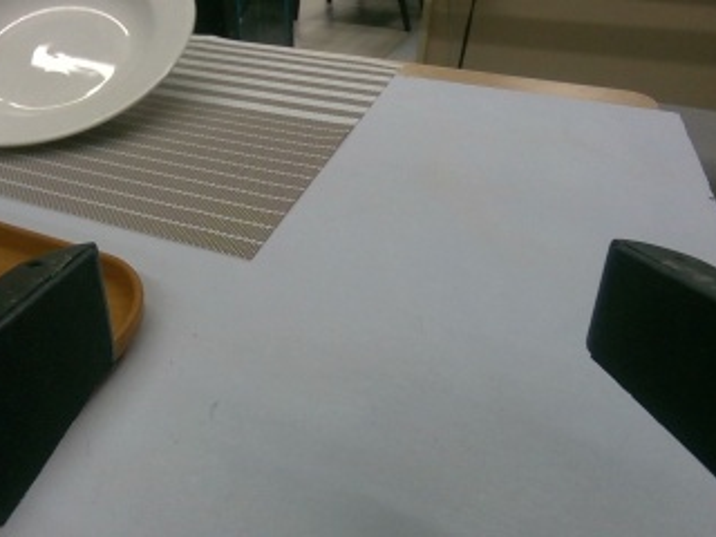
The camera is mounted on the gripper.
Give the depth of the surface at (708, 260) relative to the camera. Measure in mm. ~234 millimetres.
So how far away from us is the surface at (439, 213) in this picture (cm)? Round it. ~25 centimetres.
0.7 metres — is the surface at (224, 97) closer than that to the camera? Yep.
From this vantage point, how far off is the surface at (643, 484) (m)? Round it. ~0.15 metres.
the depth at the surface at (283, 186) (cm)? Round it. ~26 centimetres.
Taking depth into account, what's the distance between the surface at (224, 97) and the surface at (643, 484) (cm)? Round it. ~34 centimetres.
